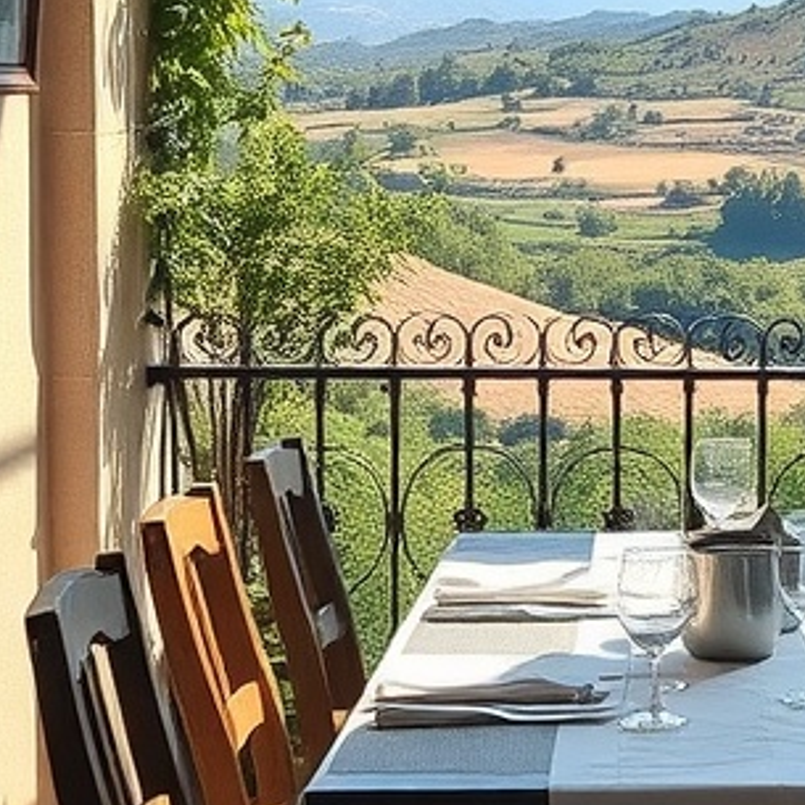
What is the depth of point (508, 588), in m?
3.46
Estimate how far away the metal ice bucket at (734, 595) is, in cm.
307.2
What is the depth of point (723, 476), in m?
3.49
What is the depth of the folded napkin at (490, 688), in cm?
283.2
